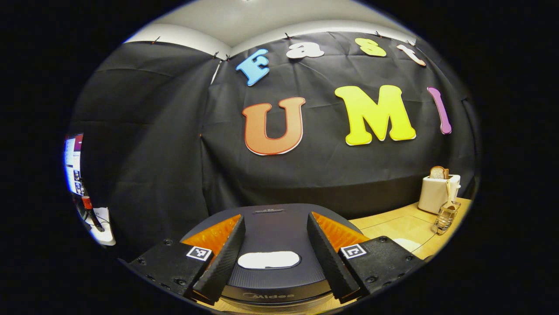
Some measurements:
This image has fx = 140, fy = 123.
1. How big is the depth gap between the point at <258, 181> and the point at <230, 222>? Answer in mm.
455 millimetres
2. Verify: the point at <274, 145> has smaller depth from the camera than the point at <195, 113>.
yes
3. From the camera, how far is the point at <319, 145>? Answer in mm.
514 millimetres
